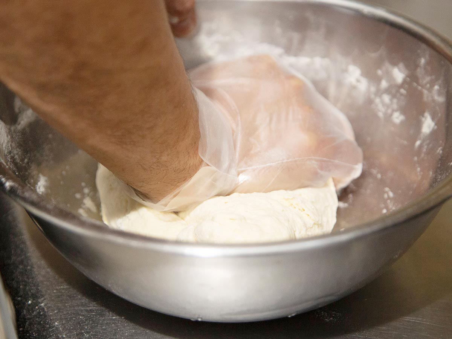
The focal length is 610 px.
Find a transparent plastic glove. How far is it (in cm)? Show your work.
Position in the image: (263, 135)
Edges: (128, 187), (350, 127)
Apparent size = sqrt((350 - 128)^2 + (187 - 127)^2) = 230 px
Physical size ≈ 19.8 cm
Distance from the camera = focal length * physical size / apparent size = 610 * 19.8 / 230 = 52.5 cm
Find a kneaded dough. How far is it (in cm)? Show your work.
Position in the image: (224, 215)
Edges: (103, 213), (334, 217)
Apparent size = sqrt((334 - 103)^2 + (217 - 213)^2) = 231 px
Physical size ≈ 18.4 cm
Distance from the camera = focal length * physical size / apparent size = 610 * 18.4 / 231 = 48.6 cm
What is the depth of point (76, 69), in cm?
34.0
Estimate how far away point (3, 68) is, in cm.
33.4
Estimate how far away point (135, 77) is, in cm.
36.1
